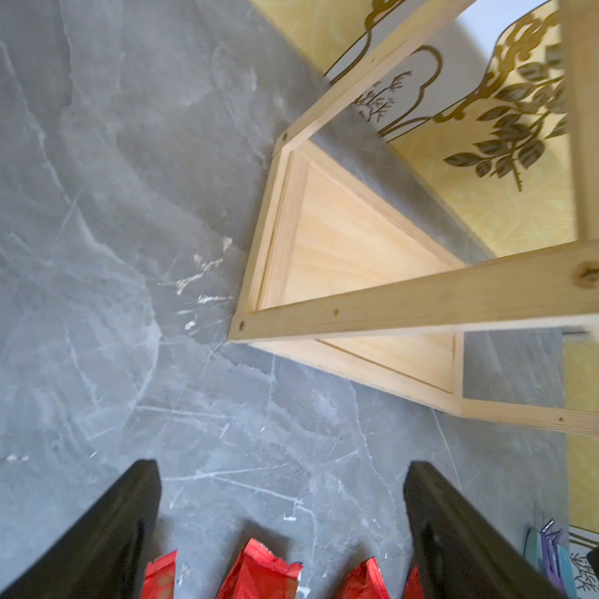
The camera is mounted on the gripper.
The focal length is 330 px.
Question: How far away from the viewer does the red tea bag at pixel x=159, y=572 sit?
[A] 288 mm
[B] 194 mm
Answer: [B] 194 mm

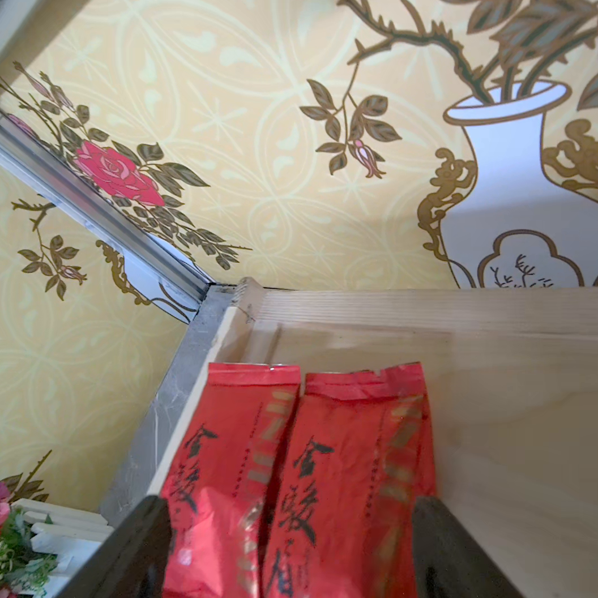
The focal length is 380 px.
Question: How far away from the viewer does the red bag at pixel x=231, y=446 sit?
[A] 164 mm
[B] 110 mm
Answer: [A] 164 mm

